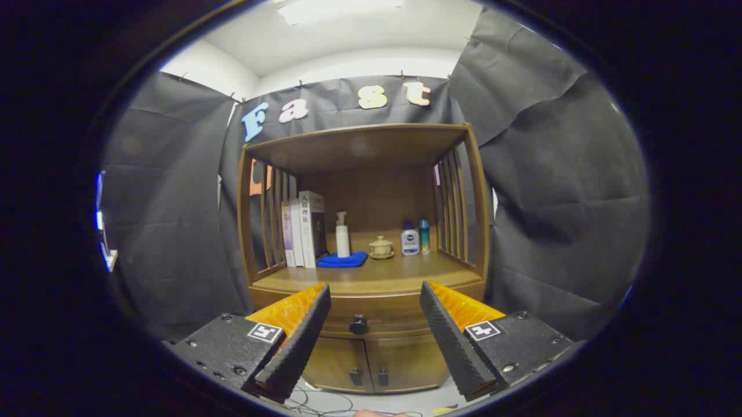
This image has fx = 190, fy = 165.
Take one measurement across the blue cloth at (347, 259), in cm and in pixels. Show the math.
Real size ≈ 15.5 cm
Edges: (317, 263), (366, 258)
Apparent size = √((366 − 317)² + (263 − 258)²) = 49 px
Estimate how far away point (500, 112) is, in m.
0.643
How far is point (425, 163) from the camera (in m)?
0.633
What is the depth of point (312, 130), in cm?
103.0
